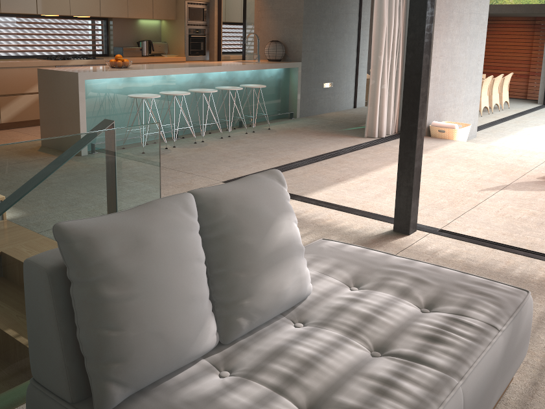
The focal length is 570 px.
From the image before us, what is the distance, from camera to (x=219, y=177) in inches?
213

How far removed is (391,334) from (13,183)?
54.3 inches

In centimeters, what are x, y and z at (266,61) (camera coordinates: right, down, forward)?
(-9, -225, 886)

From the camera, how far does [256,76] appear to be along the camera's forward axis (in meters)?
8.46

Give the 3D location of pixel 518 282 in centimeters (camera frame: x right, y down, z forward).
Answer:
(140, 44, 337)

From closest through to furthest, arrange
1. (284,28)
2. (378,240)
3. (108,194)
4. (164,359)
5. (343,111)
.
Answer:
(164,359) → (108,194) → (378,240) → (284,28) → (343,111)

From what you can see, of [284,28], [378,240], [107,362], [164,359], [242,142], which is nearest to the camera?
[107,362]

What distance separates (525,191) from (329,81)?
5.04 m

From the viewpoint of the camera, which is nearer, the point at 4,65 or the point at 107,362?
the point at 107,362

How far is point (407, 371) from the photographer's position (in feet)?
5.72

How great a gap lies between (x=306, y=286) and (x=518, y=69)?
19.2 metres

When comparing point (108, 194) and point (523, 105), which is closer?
point (108, 194)

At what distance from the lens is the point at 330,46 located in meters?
9.58

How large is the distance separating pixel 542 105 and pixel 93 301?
48.8 feet

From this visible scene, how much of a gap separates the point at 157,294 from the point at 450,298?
3.86 ft

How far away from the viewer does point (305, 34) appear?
8.94m

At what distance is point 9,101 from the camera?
7.43 metres

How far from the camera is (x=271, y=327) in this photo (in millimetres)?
2003

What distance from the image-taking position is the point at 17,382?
7.02 feet

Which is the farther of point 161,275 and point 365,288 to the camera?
point 365,288

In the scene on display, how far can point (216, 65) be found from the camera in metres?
7.72

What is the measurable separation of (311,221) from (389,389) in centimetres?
266

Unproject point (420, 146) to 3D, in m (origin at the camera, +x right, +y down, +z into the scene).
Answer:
(1.02, -0.40, 3.94)
